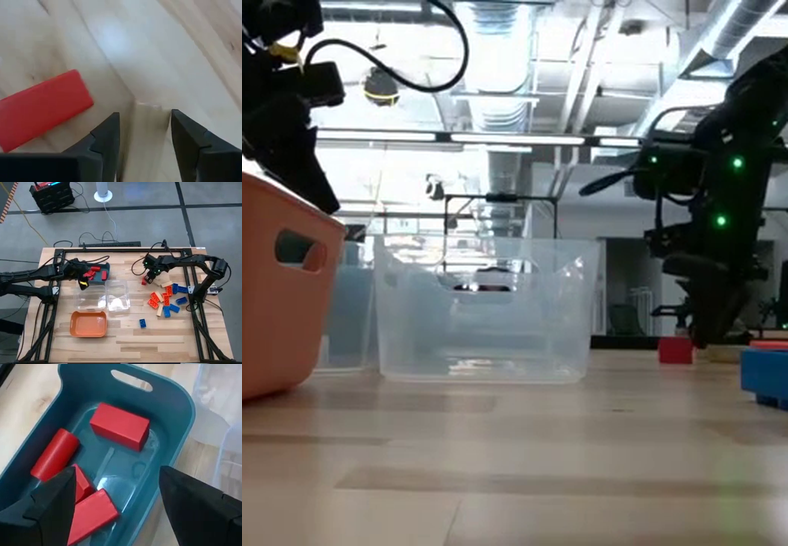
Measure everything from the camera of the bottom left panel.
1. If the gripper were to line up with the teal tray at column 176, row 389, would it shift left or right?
I'd say right.
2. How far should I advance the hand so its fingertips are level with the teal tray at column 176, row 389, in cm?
It's 10.1 cm.
